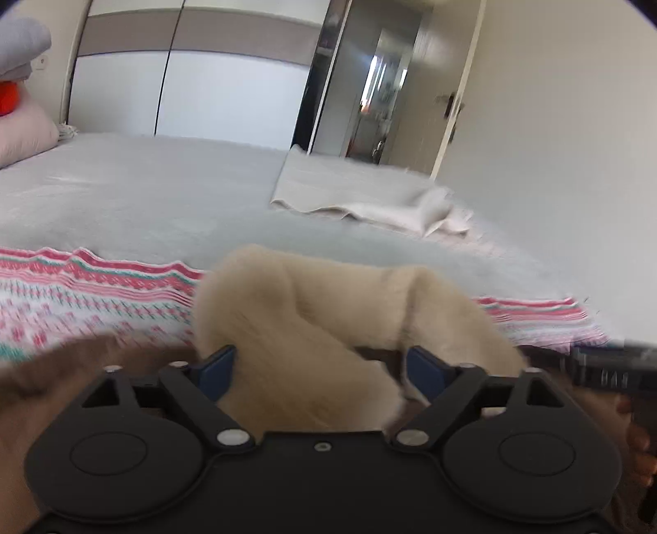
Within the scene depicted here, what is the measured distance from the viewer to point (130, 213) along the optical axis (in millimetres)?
383

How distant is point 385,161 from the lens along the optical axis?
252.2cm

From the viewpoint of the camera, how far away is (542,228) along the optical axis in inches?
47.26

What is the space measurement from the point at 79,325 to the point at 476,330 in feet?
1.097

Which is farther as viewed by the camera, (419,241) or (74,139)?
(74,139)

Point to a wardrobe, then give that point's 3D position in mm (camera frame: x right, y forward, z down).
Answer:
(184, 90), at (-804, 1423, -1100)

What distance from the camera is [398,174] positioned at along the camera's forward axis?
3.536 ft

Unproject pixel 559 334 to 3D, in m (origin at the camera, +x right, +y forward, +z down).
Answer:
(0.385, 0.384, 0.091)

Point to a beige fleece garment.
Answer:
[311, 312]

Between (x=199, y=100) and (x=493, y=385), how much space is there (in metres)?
1.925

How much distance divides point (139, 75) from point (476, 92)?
2.057 meters

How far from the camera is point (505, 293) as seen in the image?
474mm

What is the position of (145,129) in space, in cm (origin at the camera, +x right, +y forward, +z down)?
(-107.4, 148.7, -90.9)

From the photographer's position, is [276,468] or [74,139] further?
[74,139]

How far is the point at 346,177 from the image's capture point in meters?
0.851

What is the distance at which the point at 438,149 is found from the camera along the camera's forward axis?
5.824 feet

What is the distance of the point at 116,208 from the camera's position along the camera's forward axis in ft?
1.272

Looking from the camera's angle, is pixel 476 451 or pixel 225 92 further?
pixel 225 92
